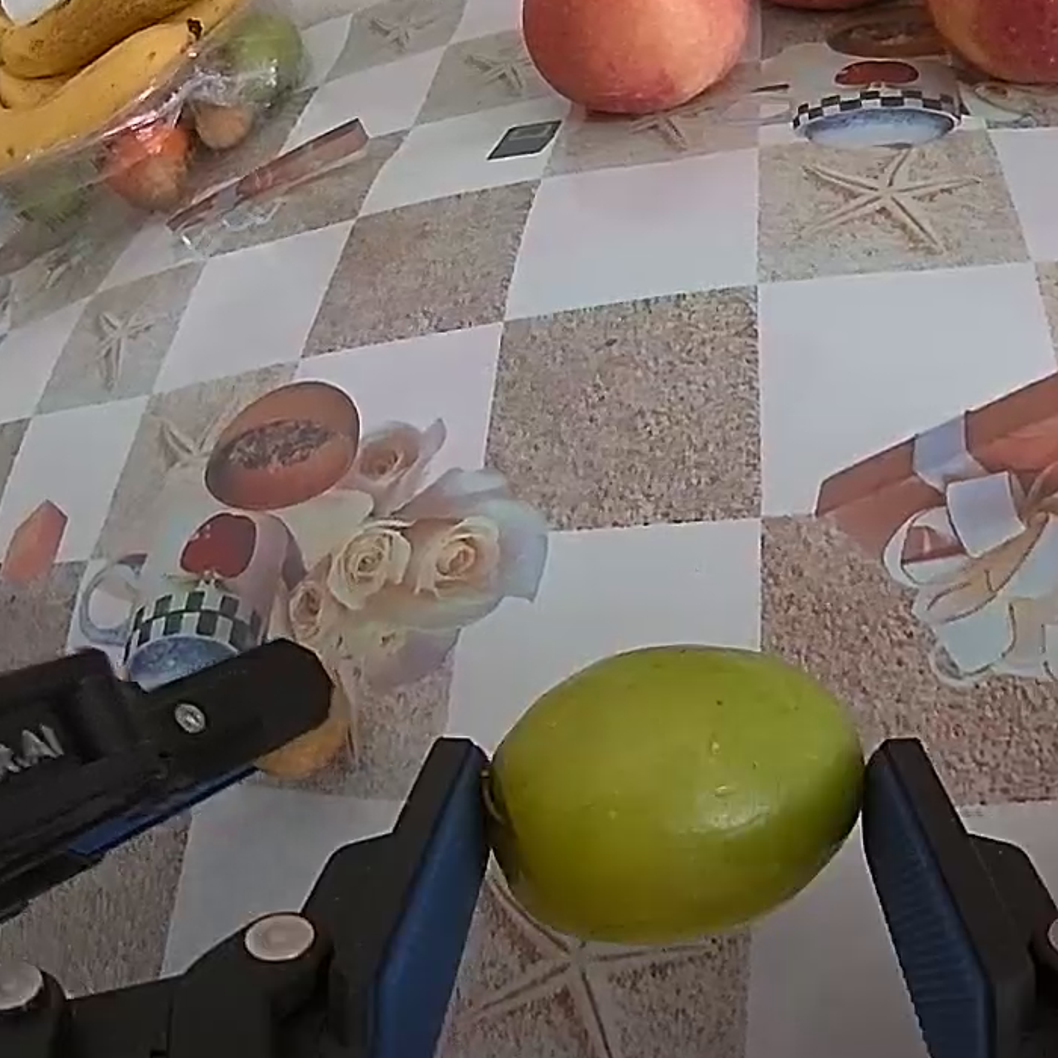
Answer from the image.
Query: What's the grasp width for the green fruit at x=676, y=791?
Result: approximately 4.7 cm
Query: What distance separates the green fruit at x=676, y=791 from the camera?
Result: approximately 10.5 cm
